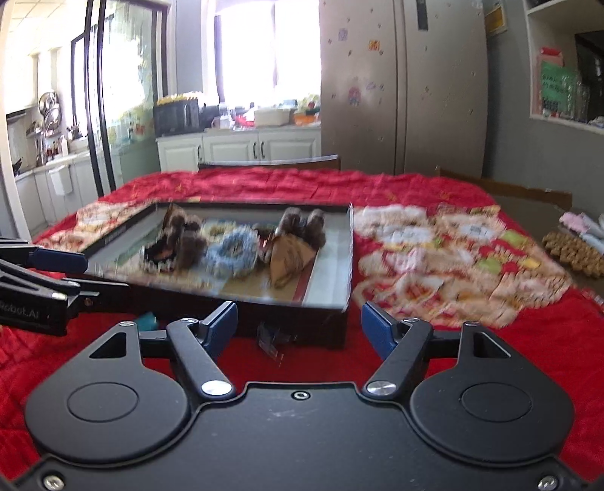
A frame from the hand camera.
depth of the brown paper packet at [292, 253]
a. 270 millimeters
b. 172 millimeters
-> a
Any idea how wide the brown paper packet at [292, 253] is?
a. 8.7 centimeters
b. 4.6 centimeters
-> b
